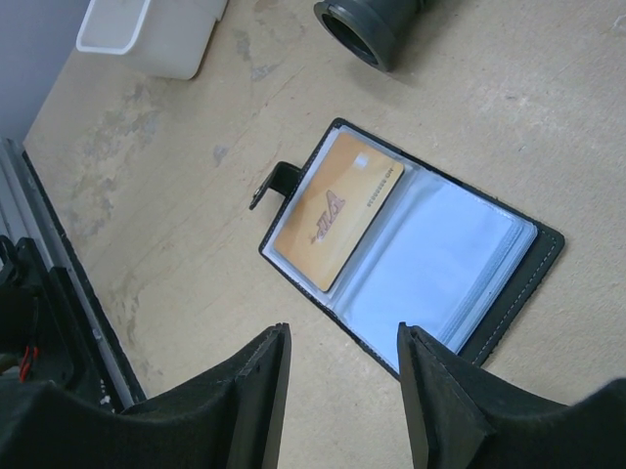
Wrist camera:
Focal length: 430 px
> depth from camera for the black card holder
281 mm
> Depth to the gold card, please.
252 mm
